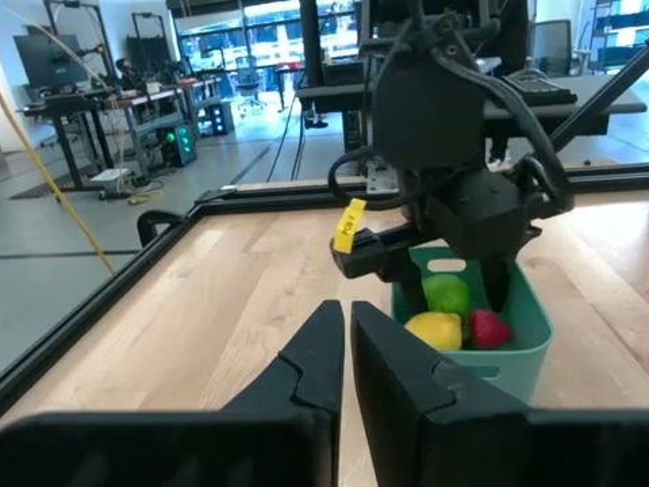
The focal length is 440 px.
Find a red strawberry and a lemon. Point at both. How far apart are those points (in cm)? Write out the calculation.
Red strawberry: at (490, 330), depth ≈ 33.3 cm
Lemon: at (436, 326), depth ≈ 32.1 cm
Offset in the image plane ≈ 4.5 cm
Depth offset = 33.3 - 32.1 = 1.2 cm
Total distance = √(offset in the image plane² + depth offset²) = √(4.5² + 1.2²) = 4.7 cm
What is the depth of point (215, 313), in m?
0.452
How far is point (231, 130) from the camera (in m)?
5.073
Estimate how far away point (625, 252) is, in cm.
46.1
